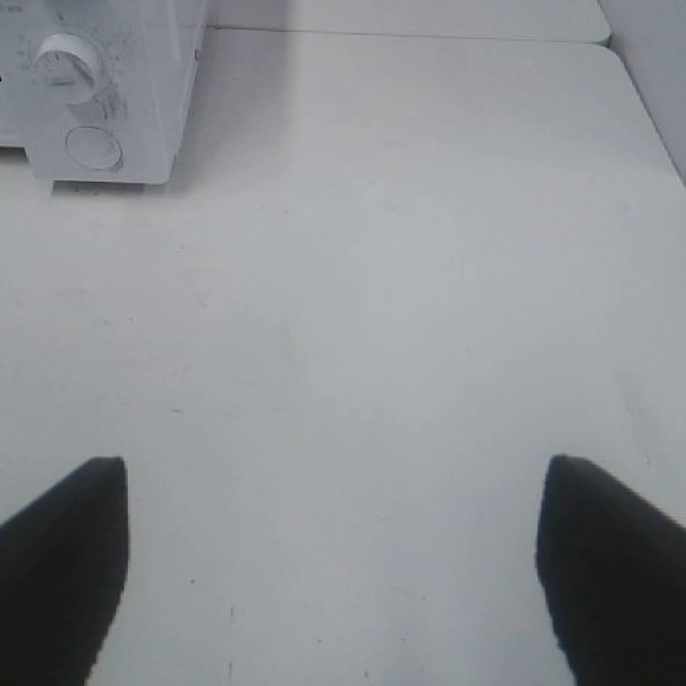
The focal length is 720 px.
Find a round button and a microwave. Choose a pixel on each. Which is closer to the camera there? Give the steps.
Round button: at (93, 146), depth ≈ 48.6 cm
Microwave: at (80, 83), depth ≈ 43.2 cm
Depths: 43.2 < 48.6
Answer: microwave
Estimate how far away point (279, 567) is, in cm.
36.0
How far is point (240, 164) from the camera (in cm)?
55.8
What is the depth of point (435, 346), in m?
0.453
